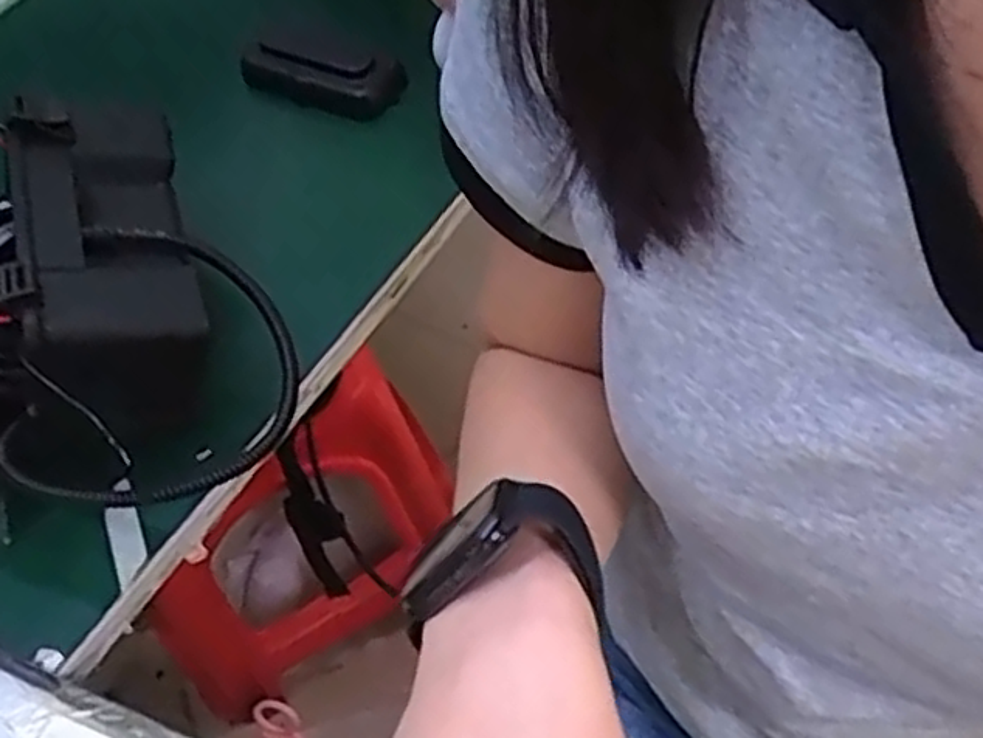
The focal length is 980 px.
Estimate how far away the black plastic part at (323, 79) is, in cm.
64.2
